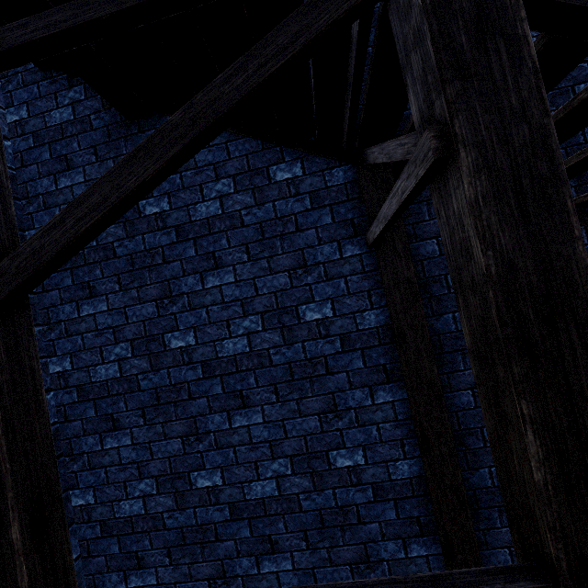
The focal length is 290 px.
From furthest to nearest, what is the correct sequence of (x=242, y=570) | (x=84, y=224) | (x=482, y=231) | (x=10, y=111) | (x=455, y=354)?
(x=10, y=111), (x=242, y=570), (x=455, y=354), (x=84, y=224), (x=482, y=231)

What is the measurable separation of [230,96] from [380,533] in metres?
3.76

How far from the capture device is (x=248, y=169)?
3135 millimetres

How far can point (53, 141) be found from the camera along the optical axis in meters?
3.42

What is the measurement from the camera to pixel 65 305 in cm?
335

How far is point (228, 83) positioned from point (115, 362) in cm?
314

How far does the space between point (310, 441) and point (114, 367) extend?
2293 mm

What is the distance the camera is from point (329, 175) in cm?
303

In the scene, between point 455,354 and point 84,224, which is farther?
point 455,354

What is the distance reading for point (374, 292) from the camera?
2.96 m

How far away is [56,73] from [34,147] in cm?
90

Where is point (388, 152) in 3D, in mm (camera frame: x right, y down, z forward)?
(661, -989, 2062)

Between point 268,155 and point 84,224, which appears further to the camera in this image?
point 268,155

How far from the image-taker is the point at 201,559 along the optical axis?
311 centimetres

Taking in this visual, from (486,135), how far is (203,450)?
347 centimetres

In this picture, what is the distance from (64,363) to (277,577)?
3.24 meters

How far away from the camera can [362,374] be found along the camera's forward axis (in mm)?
2953

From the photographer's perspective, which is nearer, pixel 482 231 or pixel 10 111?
pixel 482 231

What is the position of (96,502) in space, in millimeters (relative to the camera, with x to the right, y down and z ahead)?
(-2184, 2306, 3258)

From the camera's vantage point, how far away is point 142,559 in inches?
125

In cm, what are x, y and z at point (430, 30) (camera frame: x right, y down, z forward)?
(49, -95, 107)

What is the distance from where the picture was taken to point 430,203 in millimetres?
2910

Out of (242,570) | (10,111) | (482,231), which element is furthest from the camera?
(10,111)
